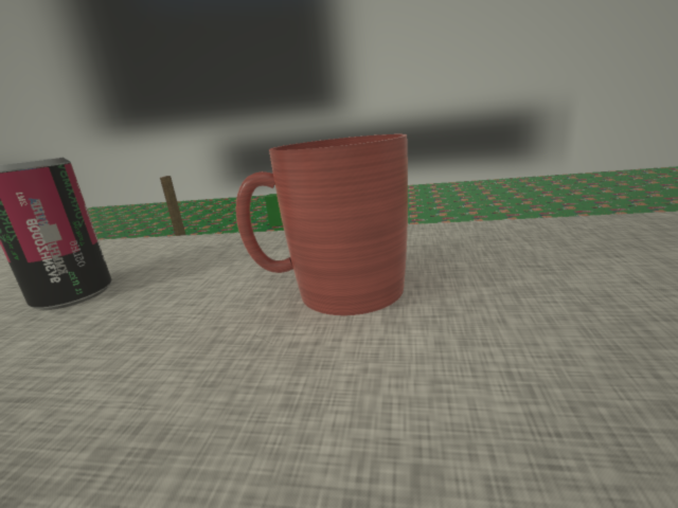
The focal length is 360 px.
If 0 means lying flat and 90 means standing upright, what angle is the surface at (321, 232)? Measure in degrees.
about 87°
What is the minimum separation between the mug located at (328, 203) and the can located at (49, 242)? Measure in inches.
about 6.1 in
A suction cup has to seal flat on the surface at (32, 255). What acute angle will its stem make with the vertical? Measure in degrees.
about 90°
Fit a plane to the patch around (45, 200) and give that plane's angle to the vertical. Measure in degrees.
about 0°
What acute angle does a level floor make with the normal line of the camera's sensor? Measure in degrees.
about 20°
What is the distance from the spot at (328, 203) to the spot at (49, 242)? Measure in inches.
about 9.5 in
